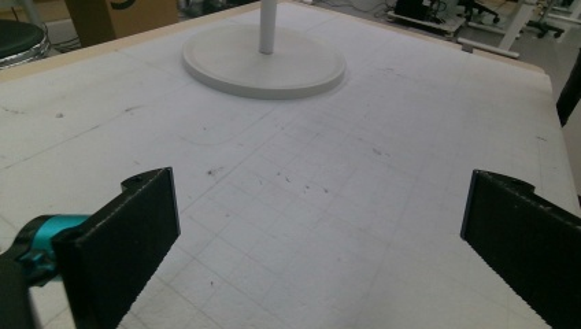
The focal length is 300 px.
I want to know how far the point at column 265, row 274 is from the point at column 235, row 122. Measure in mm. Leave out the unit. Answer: 157
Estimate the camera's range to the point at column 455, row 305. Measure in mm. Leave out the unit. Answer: 171
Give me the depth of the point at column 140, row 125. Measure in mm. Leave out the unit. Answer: 264
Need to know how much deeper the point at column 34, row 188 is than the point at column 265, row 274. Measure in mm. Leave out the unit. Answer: 27
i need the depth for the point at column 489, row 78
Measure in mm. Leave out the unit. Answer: 451
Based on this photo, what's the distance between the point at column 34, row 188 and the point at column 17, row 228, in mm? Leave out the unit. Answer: 33
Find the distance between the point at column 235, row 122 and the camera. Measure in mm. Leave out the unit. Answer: 283
